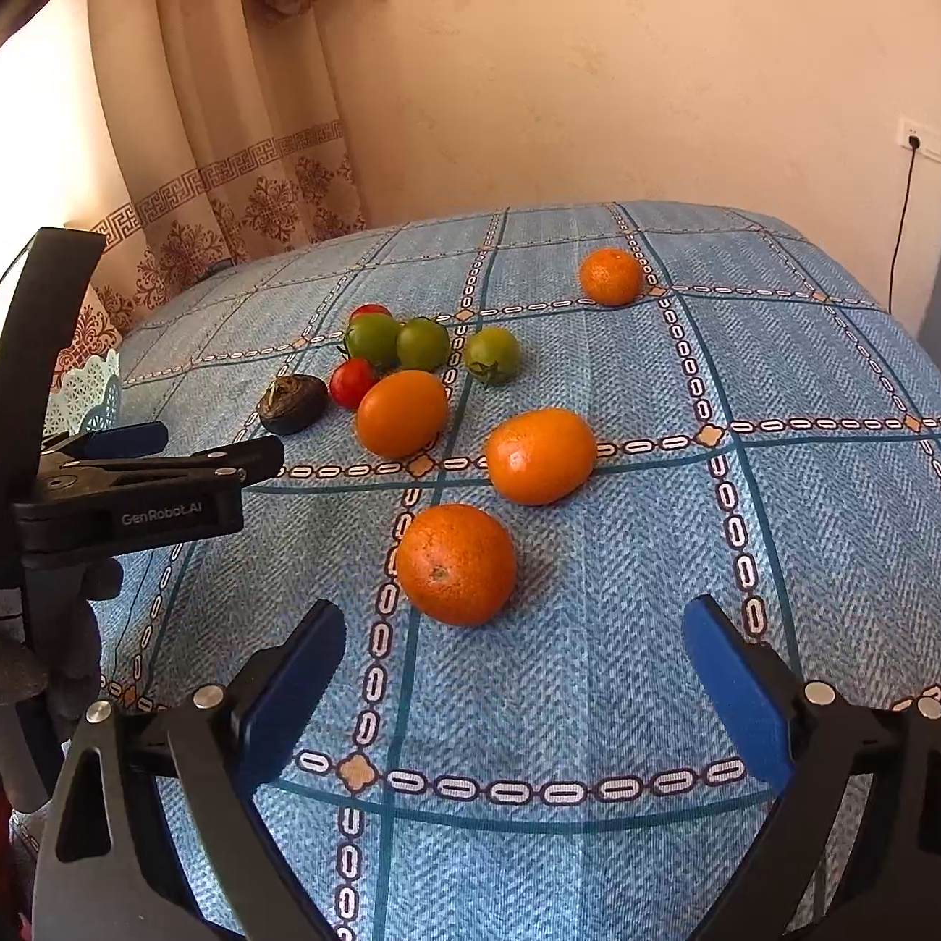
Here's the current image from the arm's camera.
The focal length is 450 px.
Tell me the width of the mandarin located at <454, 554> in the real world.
roughly 3.7 cm
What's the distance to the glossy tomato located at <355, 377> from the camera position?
That's 21.7 cm.
